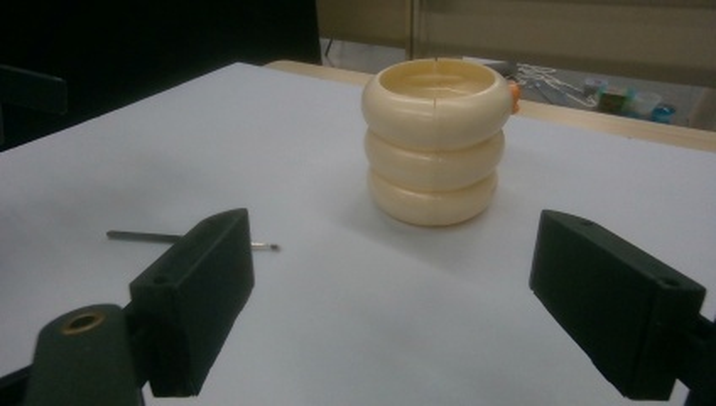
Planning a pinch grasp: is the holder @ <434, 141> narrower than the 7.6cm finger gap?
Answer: No.
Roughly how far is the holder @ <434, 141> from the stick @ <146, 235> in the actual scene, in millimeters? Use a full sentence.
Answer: A straight line from the holder @ <434, 141> to the stick @ <146, 235> would be 240mm long.
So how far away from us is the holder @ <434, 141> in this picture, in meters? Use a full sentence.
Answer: In this image, the depth of the holder @ <434, 141> is roughly 0.23m.
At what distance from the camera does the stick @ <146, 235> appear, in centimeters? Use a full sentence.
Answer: The camera sees the stick @ <146, 235> at a depth of 30cm.
